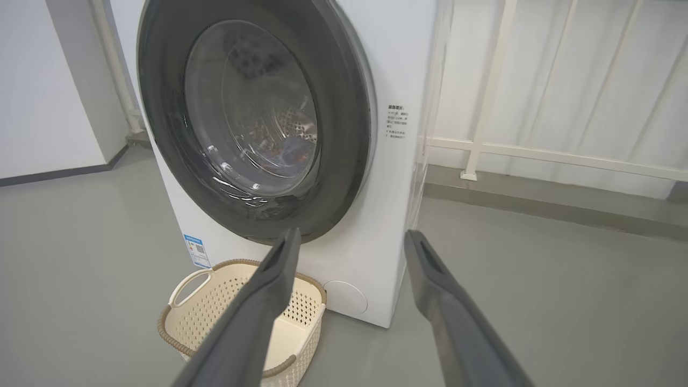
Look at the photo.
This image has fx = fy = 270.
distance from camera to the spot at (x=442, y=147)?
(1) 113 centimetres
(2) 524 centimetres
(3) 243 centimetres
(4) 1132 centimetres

1

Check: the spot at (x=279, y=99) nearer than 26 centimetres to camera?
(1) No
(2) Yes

1

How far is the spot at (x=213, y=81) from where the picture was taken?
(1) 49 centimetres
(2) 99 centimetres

1

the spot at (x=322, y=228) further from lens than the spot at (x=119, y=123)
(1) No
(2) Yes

1

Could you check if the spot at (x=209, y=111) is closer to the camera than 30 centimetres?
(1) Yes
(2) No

2

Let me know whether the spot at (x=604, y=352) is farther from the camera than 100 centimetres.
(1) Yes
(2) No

2

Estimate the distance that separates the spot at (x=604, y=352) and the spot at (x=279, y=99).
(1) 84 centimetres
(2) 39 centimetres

1

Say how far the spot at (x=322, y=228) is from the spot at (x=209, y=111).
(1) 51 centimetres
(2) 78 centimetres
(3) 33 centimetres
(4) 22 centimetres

3

